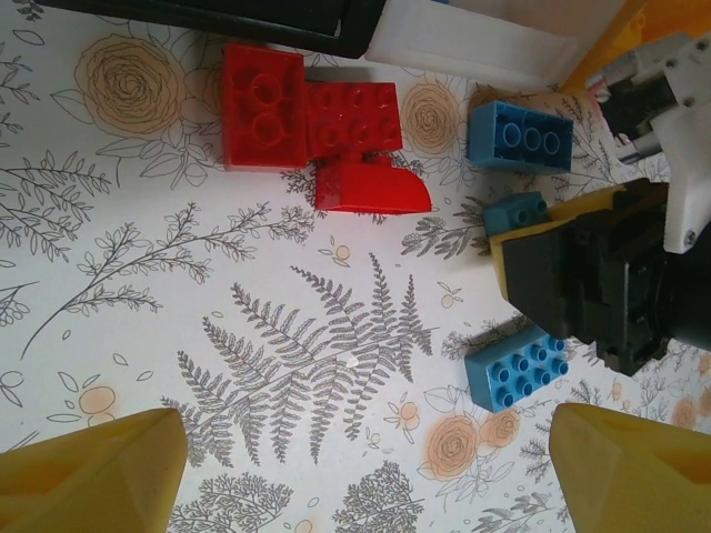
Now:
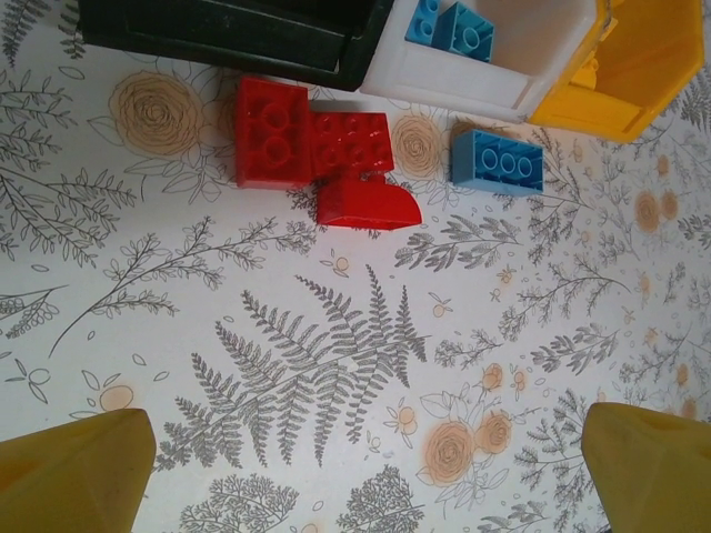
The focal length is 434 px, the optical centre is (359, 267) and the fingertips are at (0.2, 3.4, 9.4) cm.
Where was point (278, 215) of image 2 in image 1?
[271, 201]
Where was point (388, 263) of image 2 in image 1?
[394, 251]
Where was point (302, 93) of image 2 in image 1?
[298, 62]
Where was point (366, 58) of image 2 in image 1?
[371, 19]
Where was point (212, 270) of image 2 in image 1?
[198, 262]
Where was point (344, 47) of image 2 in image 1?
[346, 6]
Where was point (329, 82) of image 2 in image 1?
[329, 48]
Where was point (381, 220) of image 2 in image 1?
[385, 207]
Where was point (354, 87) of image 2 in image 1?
[358, 53]
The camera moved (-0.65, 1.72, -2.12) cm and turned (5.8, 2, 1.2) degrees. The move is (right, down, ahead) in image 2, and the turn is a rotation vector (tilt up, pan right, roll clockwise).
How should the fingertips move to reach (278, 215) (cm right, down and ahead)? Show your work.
Same point in image 1: (271, 201)
Lens distortion: small
Corrected for the turn = (271, 201) rotated by (-5.8, -2, -1.2) degrees = (255, 247)
Shift in y = 247 - 215 = 32 px
Pixels from centre = 247 - 267 = -20 px
Depth = (focal length * move down - pixels from centre * move ahead) / shift = (434 * 1.72 - (-20) * (-2.12)) / 32 = (746.48 - 42.4) / 32 = 704.08 / 32 = 22.0 cm
Right of the camera = (x - centre x) * depth / focal length = (278 - 359) * 22.0 / 434 = -4.1 cm
Down from the camera = (y - centre y) * depth / focal length = (215 - 267) * 22.0 / 434 = -2.6 cm
From the fingertips = (right, down, depth) - fingertips = (-4.1, -2.6, 22.0) - (0.2, 3.4, 9.4) = (-4.3, -6.0, 12.6) cm
Between the fingers? no
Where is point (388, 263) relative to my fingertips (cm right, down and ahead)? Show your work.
Same point in image 1: (394, 251)
Lens distortion: small
Corrected for the turn = (394, 251) rotated by (-5.8, -2, -1.2) degrees = (379, 294)
Shift in y = 294 - 263 = 31 px
Pixels from centre = 294 - 267 = 27 px
Depth = (focal length * move down - pixels from centre * move ahead) / shift = (434 * 1.72 - 27 * (-2.12)) / 31 = (746.48 - (-57.24)) / 31 = 803.72 / 31 = 25.9 cm
Right of the camera = (x - centre x) * depth / focal length = (388 - 359) * 25.9 / 434 = 1.7 cm
Down from the camera = (y - centre y) * depth / focal length = (263 - 267) * 25.9 / 434 = -0.2 cm
From the fingertips = (right, down, depth) - fingertips = (1.7, -0.2, 25.9) - (0.2, 3.4, 9.4) = (1.5, -3.6, 16.5) cm
Between the fingers? no
